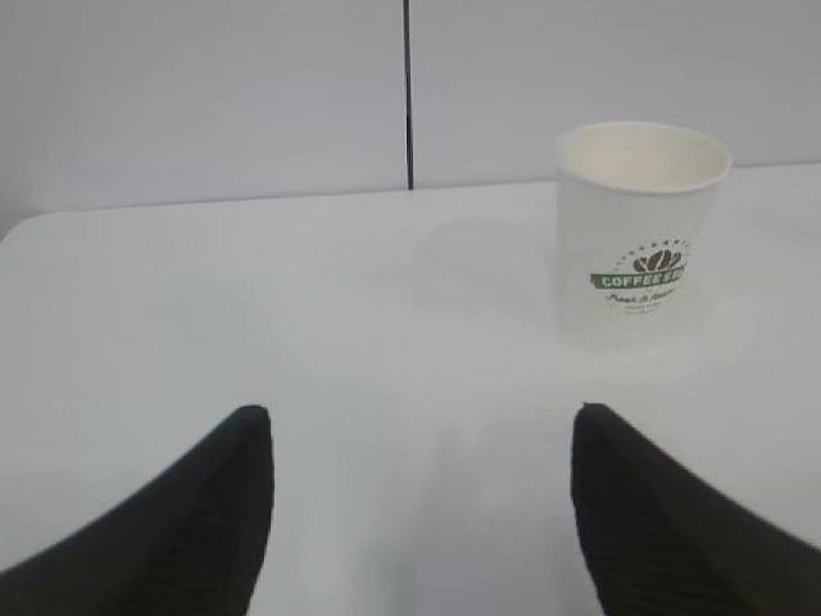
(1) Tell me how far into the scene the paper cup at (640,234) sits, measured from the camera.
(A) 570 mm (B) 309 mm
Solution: (B) 309 mm
